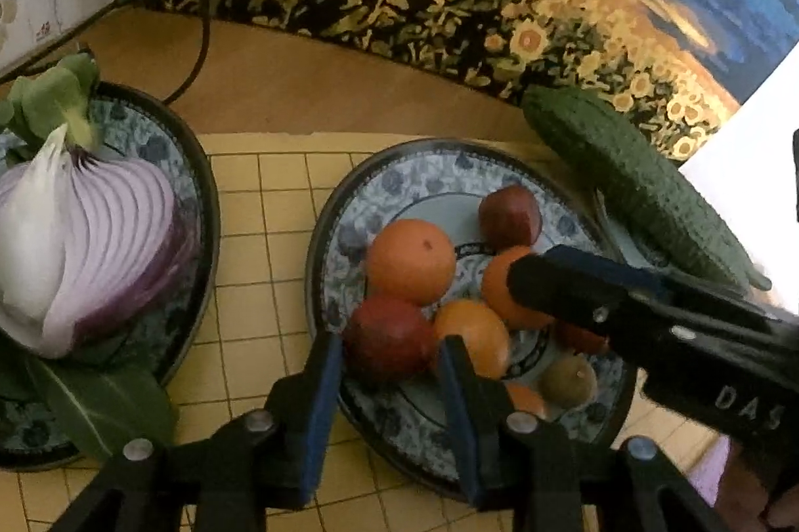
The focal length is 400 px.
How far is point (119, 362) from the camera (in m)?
0.10
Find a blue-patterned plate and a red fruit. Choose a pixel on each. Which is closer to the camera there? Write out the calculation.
Blue-patterned plate: at (139, 126), depth: about 15.5 cm
Red fruit: at (390, 343), depth: about 12.3 cm
Depths: 12.3 < 15.5
Closer: red fruit
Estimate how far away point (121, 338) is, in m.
0.10
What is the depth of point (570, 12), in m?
0.22
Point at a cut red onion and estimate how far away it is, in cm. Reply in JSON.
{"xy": [128, 236], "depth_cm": 9.5}
